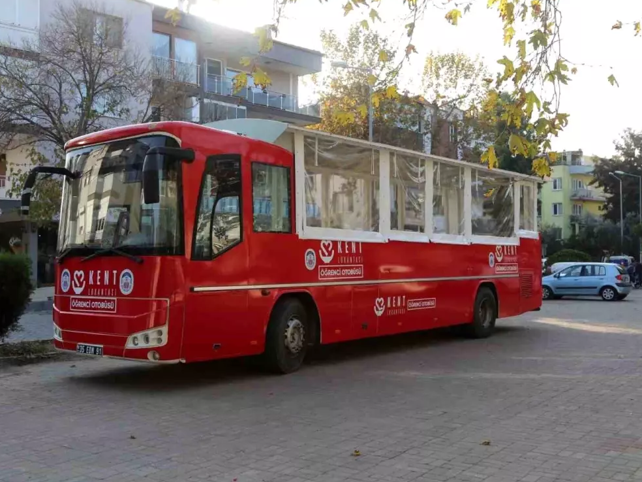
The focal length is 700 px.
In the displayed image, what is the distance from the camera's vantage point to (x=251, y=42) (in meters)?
33.0

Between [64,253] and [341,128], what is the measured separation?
2806cm

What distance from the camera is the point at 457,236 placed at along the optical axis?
13.9 metres

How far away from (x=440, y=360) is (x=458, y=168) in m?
4.26

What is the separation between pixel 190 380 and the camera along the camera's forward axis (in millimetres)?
9615

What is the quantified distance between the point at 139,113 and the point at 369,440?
15.7m

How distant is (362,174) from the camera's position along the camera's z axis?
11.7 meters

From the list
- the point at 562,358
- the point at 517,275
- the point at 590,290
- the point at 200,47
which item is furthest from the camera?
the point at 200,47

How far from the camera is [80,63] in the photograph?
1824 cm

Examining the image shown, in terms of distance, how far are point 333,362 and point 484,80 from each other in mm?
5281

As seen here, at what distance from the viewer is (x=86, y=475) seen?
532 cm

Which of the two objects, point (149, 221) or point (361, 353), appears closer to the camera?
point (149, 221)

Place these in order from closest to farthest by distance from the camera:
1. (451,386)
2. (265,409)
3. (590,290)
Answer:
1. (265,409)
2. (451,386)
3. (590,290)

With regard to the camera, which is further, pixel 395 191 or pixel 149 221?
pixel 395 191

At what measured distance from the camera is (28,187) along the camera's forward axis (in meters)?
9.44

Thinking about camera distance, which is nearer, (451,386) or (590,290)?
(451,386)

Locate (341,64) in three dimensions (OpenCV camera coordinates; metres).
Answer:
(0.76, -6.47, 25.84)

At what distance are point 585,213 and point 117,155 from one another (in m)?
76.6

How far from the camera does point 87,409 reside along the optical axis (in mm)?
7771

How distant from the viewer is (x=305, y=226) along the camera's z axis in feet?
33.7

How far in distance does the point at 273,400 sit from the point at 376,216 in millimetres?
4505

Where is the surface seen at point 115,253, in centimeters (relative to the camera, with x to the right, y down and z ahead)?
(-253, 16, 862)

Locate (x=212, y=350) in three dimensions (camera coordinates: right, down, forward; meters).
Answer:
(-1.36, 1.37, 8.81)
